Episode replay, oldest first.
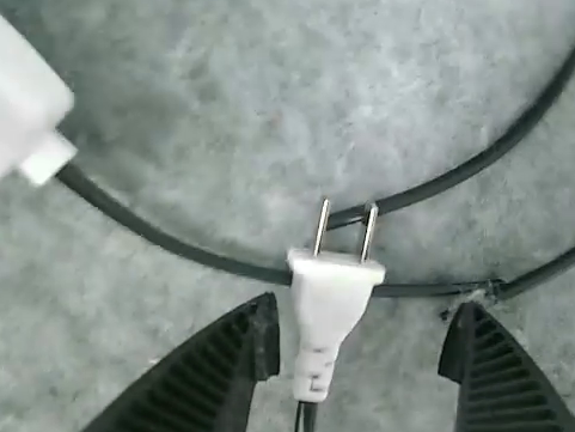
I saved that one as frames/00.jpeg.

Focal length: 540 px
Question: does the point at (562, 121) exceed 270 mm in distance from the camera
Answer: no

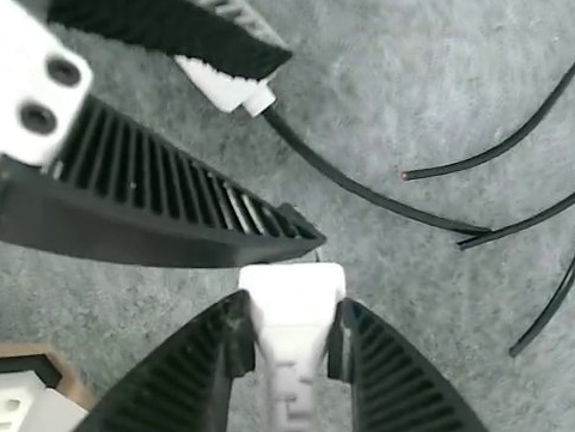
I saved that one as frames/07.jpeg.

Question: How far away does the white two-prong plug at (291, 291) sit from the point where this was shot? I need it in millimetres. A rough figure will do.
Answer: 132 mm

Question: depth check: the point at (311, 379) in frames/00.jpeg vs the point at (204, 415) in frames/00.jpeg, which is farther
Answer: the point at (311, 379) in frames/00.jpeg

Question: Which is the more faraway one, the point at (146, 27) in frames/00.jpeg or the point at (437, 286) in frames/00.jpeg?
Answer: the point at (437, 286) in frames/00.jpeg

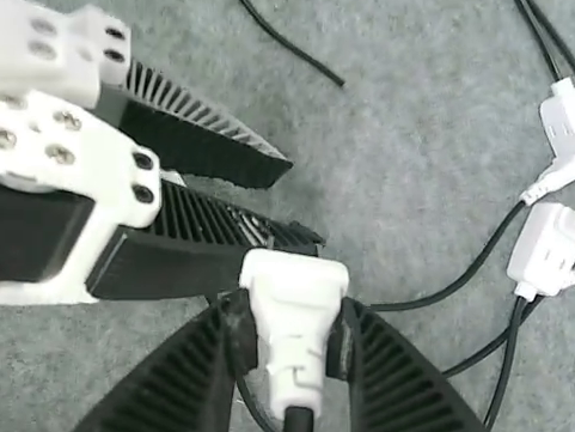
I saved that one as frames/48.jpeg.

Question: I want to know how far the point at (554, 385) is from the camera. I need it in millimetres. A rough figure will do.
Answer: 335 mm

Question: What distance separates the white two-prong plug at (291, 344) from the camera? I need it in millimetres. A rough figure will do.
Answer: 120 mm

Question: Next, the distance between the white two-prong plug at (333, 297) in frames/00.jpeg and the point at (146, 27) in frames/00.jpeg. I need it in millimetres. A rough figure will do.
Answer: 79 mm

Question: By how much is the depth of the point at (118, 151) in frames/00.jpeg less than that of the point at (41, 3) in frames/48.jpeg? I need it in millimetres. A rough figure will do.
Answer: 108 mm

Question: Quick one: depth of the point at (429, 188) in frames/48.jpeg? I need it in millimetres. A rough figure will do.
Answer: 305 mm

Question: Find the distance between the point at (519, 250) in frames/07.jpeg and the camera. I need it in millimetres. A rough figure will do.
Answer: 281 mm

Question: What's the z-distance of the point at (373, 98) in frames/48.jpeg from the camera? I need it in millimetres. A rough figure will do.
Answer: 295 mm

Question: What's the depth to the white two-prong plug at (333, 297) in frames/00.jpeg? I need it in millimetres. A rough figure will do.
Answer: 135 mm

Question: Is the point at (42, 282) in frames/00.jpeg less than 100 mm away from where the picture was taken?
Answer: no

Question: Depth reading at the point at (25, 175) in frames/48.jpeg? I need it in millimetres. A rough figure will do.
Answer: 106 mm

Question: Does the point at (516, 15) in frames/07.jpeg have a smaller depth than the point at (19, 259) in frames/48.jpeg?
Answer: no

